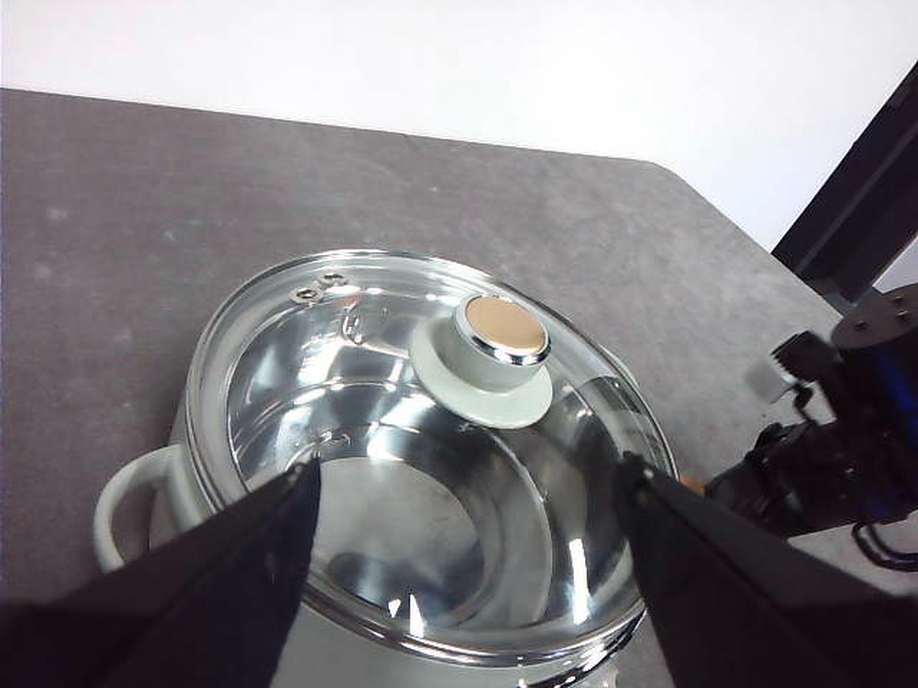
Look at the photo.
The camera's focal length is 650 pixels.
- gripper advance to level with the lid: 14 cm.
